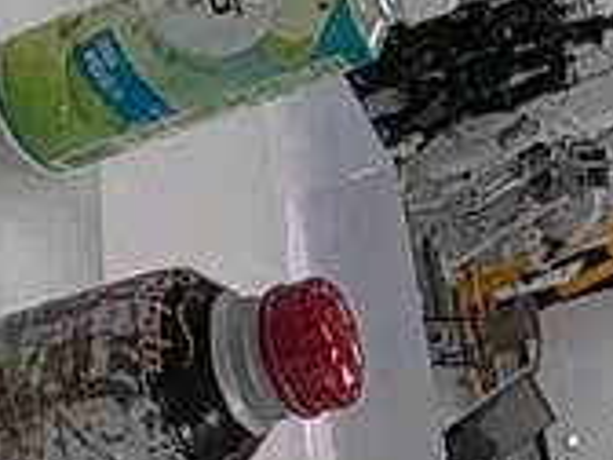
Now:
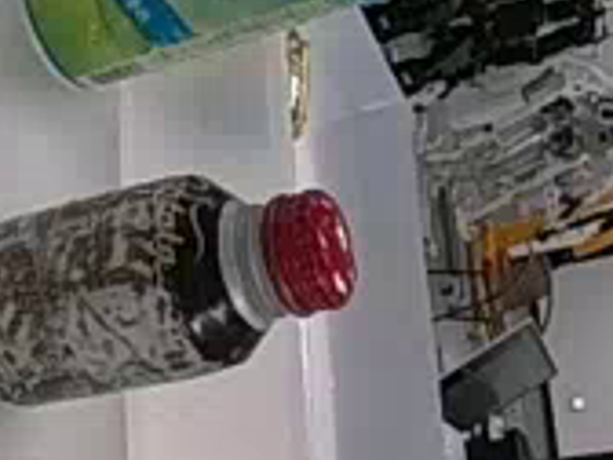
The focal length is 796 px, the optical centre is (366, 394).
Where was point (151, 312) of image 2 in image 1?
[138, 426]
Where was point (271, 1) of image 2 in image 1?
[254, 74]
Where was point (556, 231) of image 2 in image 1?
[540, 272]
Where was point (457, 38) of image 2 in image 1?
[431, 91]
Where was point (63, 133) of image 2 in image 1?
[38, 221]
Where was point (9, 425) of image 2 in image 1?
out of view
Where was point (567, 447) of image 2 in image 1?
out of view
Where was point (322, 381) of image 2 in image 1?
[322, 454]
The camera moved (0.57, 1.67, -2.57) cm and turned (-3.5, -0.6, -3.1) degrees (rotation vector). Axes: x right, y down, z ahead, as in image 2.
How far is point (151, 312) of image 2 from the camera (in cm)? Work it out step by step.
Same point in image 1: (138, 426)
Lens distortion: small
Corrected for the turn = (138, 426) rotated by (3.5, 0.6, 3.1) degrees = (147, 365)
Parallax in y = 365 - 312 = 53 px
Pixels from centre = 365 - 394 = -29 px
Depth = (focal length * move down - pixels from centre * move ahead) / parallax = (796 * 1.67 - (-29) * (-2.57)) / 53 = (1329.32 - 74.53) / 53 = 1254.79 / 53 = 23.7 cm
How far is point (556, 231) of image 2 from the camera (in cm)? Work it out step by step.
Same point in image 1: (540, 272)
Lens distortion: small
Corrected for the turn = (540, 272) rotated by (3.5, 0.6, 3.1) degrees = (558, 231)
Parallax in x = 558 - 556 = 2 px, too small to triangulate
Estimated depth ~ 586.8 cm
